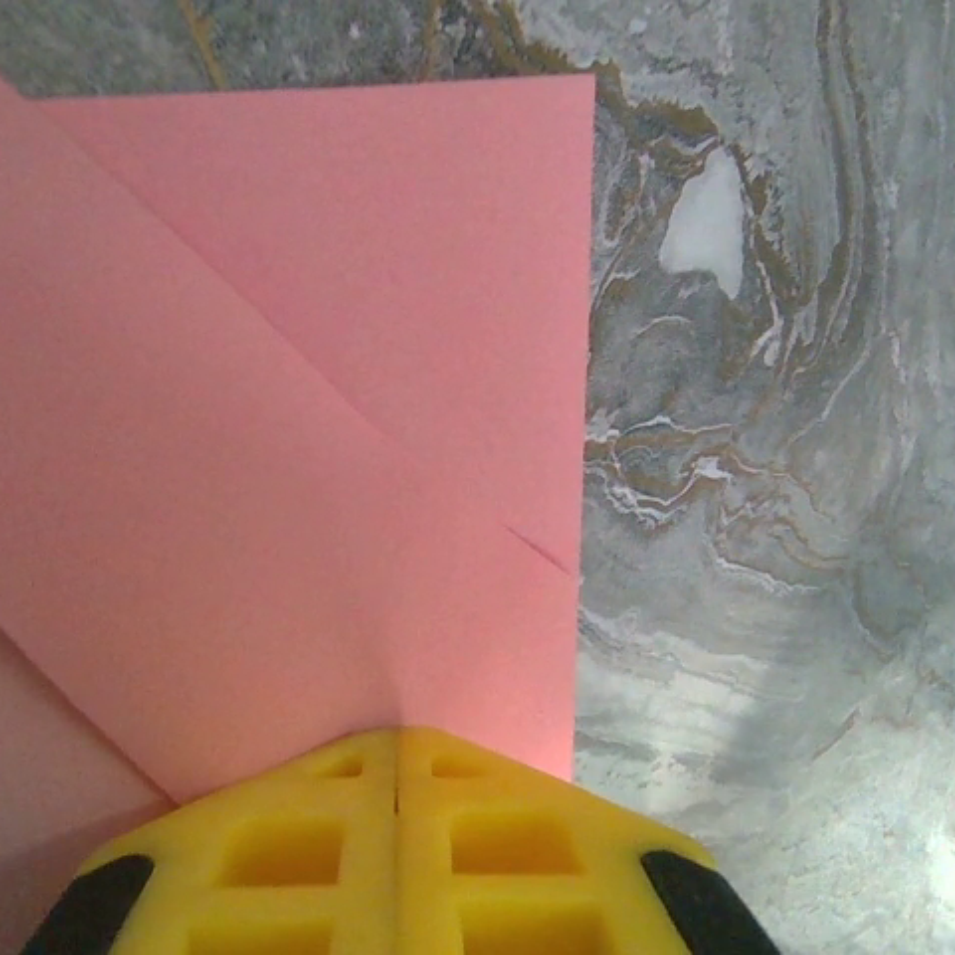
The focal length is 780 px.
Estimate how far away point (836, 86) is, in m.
0.117
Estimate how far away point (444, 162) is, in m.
0.077
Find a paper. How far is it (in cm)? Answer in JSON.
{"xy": [205, 379], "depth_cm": 7.3}
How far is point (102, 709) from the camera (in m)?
0.076
